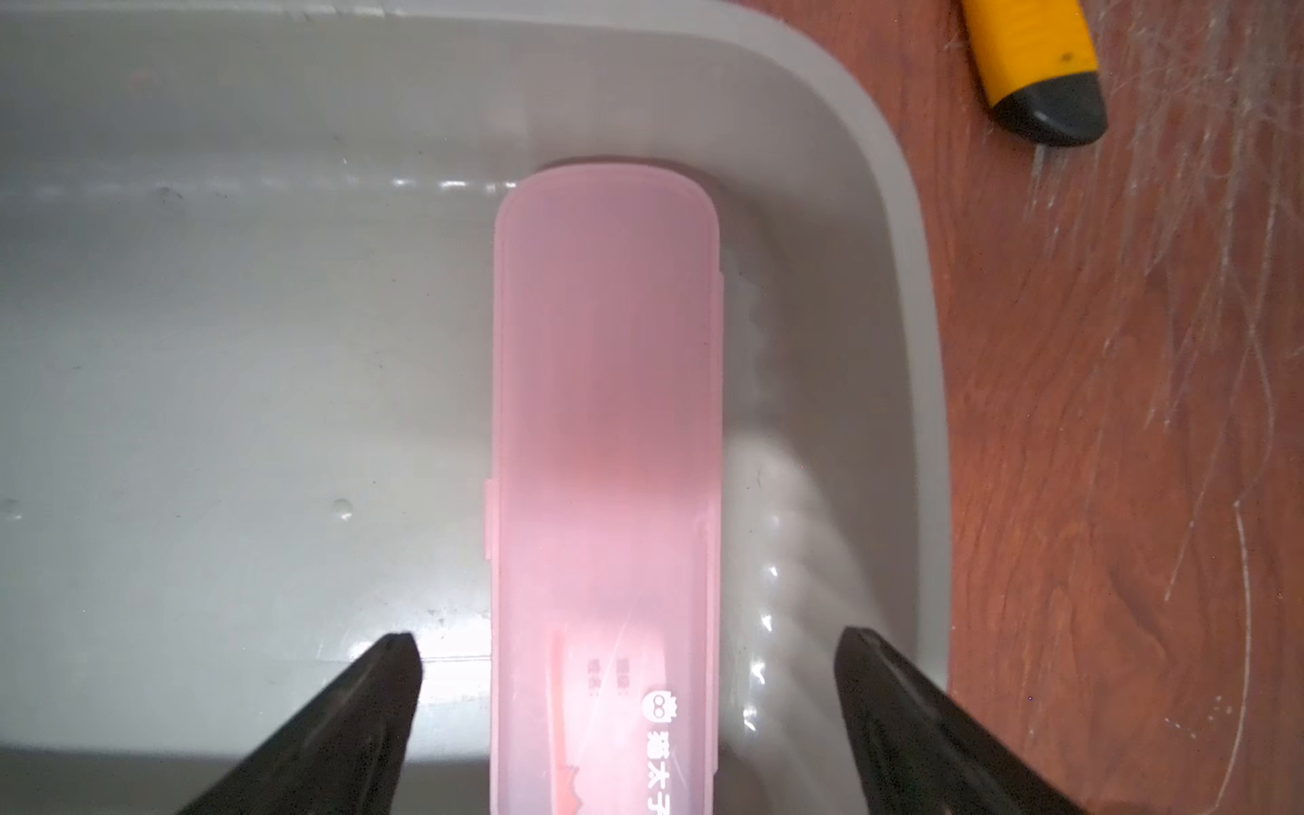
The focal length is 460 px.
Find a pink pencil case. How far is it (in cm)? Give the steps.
Pixel: (608, 298)
Endpoints: (487, 488), (720, 491)
Apparent size = sqrt((720 - 487)^2 + (491 - 488)^2) = 233 px
Real size ≈ 6.6 cm
Depth = focal length * real size / apparent size = 460 * 6.6 / 233 = 13.0 cm
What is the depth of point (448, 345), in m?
0.15
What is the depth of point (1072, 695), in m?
0.18
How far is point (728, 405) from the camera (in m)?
0.16
